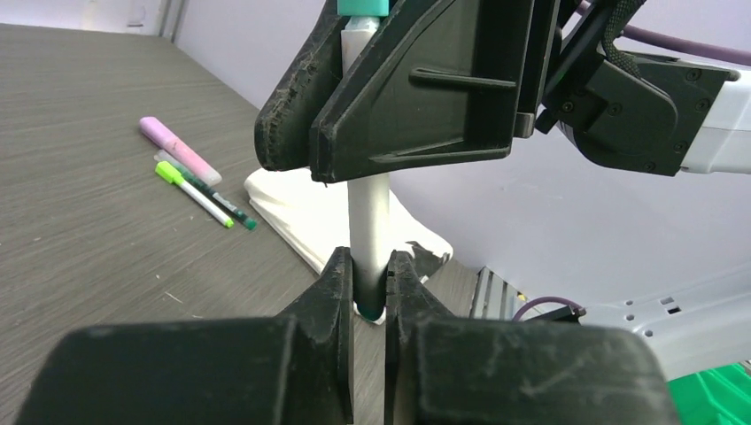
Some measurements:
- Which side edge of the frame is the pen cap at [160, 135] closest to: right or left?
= left
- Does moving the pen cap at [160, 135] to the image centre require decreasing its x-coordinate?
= no
